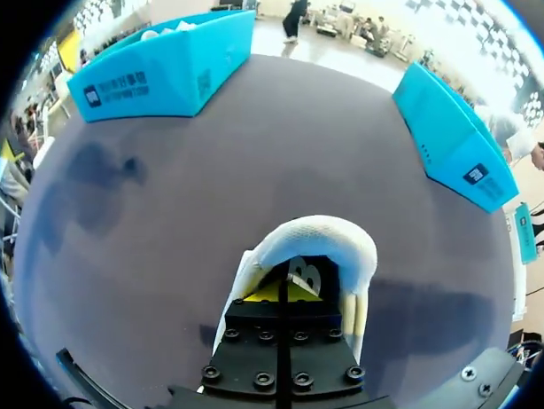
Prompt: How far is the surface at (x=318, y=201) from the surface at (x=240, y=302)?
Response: Approximately 15.1 cm.

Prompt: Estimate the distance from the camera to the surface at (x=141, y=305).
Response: Approximately 13.4 cm.

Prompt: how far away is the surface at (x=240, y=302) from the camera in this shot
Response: Approximately 7.7 cm.

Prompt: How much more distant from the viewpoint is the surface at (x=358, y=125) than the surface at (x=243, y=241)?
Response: Approximately 10.4 cm.

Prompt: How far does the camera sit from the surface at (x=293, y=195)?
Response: Approximately 20.3 cm.

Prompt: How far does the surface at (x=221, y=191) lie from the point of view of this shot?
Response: Approximately 19.8 cm.

